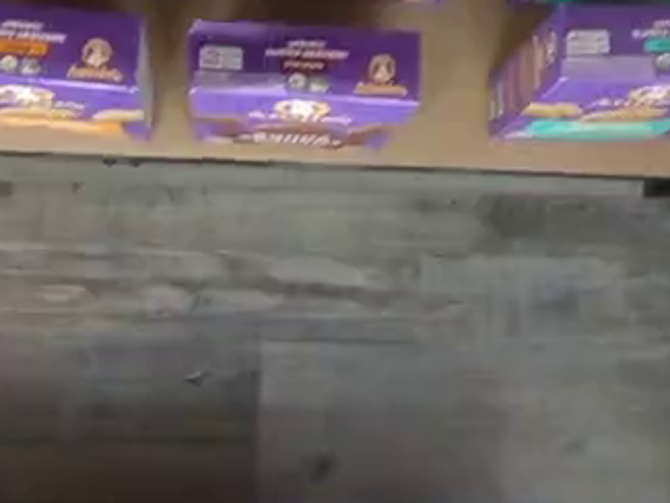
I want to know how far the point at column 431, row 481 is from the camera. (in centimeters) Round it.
It's 101cm away.
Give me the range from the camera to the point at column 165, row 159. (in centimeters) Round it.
I'd say 99cm.
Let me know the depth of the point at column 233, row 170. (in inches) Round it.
It's roughly 40in from the lens.
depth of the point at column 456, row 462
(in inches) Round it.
It's about 40in away.
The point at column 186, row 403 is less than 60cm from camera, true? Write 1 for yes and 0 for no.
0
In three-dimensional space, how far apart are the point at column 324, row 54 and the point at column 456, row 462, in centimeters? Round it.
41cm
